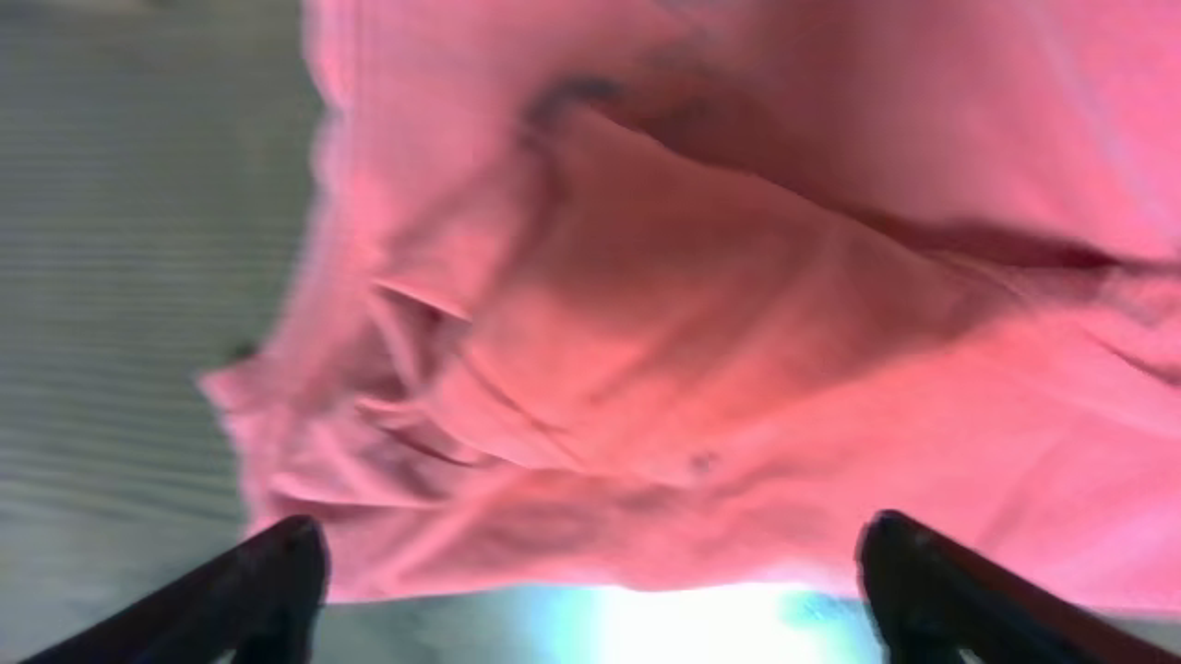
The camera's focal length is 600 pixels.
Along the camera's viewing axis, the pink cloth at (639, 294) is 157mm out.
